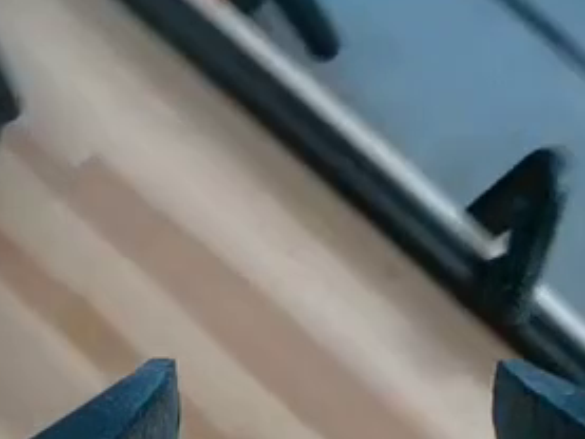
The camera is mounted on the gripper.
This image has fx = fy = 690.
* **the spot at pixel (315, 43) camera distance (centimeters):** 125.5
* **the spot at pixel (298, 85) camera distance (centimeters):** 35.7
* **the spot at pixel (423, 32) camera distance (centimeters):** 167.6
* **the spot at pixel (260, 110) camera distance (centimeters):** 34.3
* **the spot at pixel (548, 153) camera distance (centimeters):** 34.4
